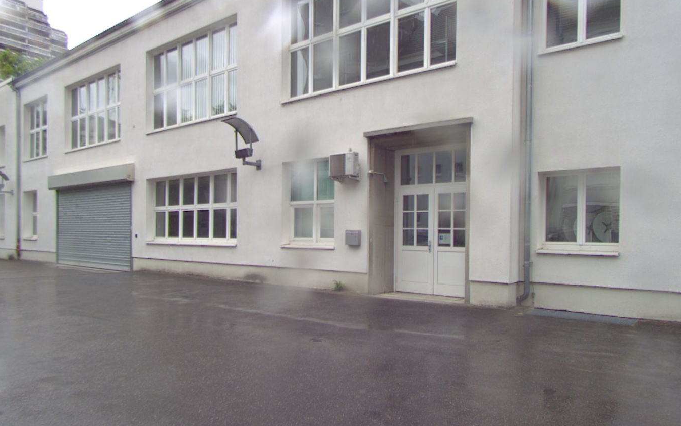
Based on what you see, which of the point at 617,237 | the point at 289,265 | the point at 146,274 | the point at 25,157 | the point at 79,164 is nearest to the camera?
the point at 617,237

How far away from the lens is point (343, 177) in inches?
467

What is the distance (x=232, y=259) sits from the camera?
14.1 m

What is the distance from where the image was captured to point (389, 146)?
11797 millimetres

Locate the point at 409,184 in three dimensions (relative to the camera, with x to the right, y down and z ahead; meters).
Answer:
(1.59, -0.62, 11.81)

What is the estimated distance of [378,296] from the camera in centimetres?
1087

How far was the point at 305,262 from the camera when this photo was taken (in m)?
12.5

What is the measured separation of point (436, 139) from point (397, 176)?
1.37 m

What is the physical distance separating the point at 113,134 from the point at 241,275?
949 cm

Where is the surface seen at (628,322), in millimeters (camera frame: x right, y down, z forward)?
(4785, 1765, 8722)

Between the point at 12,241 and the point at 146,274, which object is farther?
the point at 12,241

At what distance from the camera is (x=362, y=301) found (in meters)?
10.0

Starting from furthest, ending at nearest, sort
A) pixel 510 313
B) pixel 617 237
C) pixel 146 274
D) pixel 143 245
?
pixel 143 245
pixel 146 274
pixel 617 237
pixel 510 313

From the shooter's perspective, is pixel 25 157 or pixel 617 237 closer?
pixel 617 237

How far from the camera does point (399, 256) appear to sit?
39.0 ft

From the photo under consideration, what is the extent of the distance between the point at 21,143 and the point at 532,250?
79.9 ft

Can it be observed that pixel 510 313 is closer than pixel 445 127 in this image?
Yes

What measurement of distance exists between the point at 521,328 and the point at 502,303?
2.30 feet

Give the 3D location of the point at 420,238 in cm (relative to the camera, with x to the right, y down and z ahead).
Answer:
(211, 65, 1353)

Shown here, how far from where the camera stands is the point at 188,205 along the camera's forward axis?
630 inches

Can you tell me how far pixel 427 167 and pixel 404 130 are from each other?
10.4 feet

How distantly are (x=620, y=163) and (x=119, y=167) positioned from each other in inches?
600

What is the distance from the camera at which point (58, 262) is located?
69.2ft
